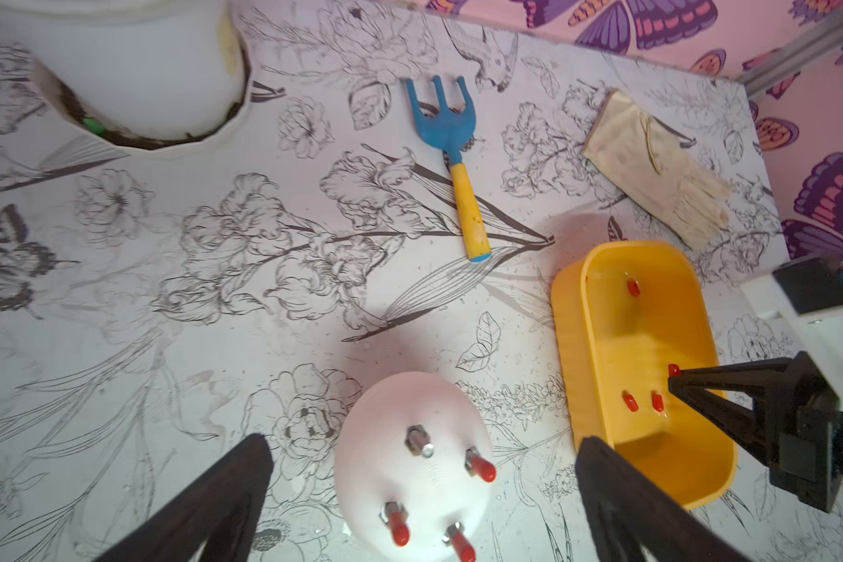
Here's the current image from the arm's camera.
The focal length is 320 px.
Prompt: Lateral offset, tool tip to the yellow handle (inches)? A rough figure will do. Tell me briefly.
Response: 2 in right or so.

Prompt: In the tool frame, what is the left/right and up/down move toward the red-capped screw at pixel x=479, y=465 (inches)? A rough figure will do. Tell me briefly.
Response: Shift 1 in right and 4 in down.

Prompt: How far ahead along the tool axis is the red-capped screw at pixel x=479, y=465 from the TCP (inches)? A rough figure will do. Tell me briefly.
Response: About 2 in, forward only.

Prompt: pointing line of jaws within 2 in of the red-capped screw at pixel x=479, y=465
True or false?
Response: False.

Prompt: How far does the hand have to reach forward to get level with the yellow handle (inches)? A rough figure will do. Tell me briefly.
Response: It's 11 in.

